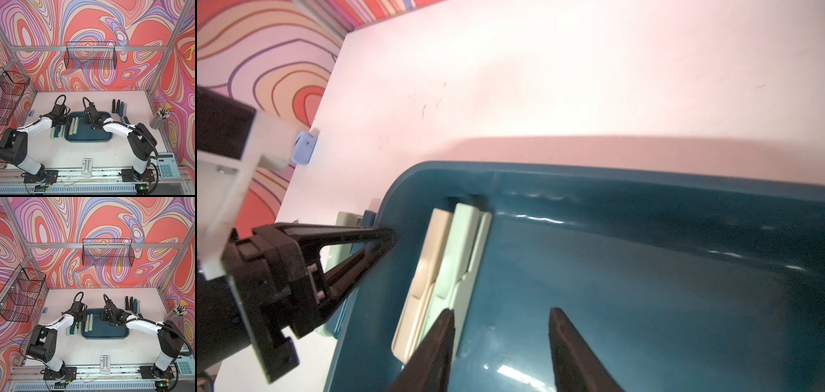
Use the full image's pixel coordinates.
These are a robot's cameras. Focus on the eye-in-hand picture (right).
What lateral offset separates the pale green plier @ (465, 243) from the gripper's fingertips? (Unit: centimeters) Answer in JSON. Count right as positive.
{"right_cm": -3.5}
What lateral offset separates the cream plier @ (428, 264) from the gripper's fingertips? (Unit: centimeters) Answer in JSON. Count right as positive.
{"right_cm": -7.2}
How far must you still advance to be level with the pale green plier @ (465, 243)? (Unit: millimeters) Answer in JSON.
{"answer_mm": 101}
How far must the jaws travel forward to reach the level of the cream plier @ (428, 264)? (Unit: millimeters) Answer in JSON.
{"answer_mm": 98}
